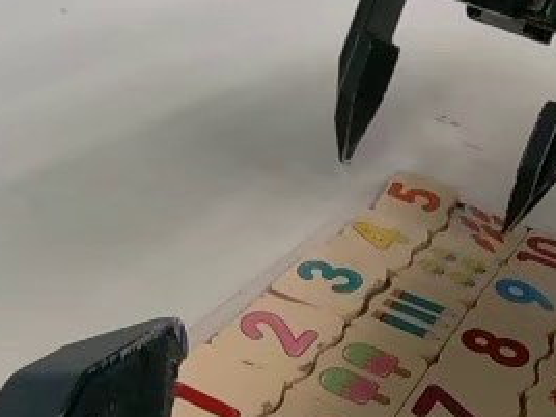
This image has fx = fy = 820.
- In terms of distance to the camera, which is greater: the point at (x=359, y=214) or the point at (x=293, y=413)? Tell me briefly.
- the point at (x=359, y=214)
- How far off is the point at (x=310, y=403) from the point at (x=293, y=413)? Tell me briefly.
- Estimated: 0.006m.
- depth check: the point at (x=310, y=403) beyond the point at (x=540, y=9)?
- No
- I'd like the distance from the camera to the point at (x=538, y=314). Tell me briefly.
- Depth: 0.265m.
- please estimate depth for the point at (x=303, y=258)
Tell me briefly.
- Around 0.279m.
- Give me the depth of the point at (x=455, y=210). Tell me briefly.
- Its depth is about 0.327m.
